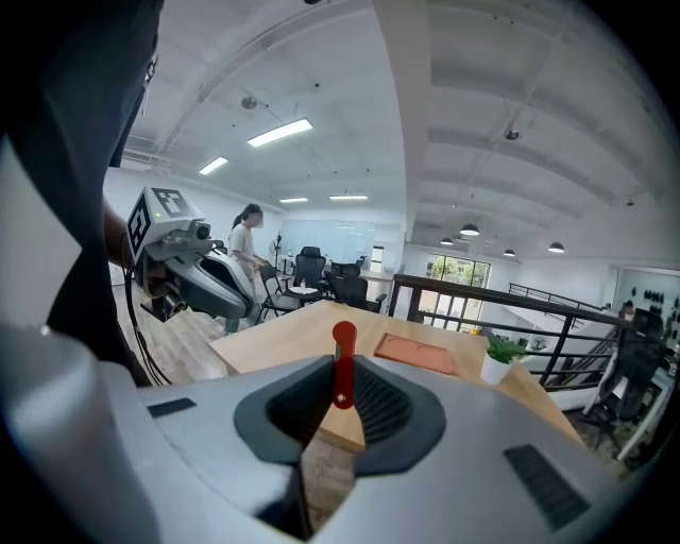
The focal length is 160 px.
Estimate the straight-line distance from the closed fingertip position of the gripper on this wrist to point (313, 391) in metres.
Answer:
0.032

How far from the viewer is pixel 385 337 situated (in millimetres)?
570

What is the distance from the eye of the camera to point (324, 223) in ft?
19.224

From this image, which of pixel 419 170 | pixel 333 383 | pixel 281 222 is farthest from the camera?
pixel 281 222

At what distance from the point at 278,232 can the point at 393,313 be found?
640.4 cm

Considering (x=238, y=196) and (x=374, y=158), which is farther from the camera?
(x=238, y=196)

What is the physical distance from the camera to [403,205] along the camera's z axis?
5273 mm

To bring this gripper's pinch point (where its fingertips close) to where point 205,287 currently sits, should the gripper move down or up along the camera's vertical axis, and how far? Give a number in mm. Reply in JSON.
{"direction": "up", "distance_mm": 41}

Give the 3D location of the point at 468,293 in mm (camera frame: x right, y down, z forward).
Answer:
(821, 120, 891)

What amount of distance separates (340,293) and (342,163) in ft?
12.647

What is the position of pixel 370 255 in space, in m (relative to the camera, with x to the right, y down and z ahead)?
(0.960, -0.694, 5.490)

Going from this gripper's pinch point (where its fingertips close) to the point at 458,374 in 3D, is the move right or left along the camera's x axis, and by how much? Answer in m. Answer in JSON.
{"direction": "right", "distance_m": 0.429}

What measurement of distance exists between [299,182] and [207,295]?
19.616 feet

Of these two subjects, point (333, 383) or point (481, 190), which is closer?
point (333, 383)

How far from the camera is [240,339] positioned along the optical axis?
51.5 centimetres

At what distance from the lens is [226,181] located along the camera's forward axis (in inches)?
169.46

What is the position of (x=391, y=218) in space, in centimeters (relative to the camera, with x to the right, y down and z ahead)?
(175.8, -206.0, 545.0)

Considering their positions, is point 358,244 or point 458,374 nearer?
point 458,374

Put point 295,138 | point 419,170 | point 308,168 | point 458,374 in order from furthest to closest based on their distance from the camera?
point 308,168
point 295,138
point 419,170
point 458,374

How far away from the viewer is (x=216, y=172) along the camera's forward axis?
150.63 inches

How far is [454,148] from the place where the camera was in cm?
239.6

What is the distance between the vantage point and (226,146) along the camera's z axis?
2.837 meters

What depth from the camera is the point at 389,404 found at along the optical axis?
62 millimetres

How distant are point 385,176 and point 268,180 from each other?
3.932m

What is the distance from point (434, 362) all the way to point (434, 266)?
6.031 meters

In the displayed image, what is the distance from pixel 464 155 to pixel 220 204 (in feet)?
22.796

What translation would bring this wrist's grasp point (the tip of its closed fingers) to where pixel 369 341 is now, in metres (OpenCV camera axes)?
(0.122, 0.234, 0.555)
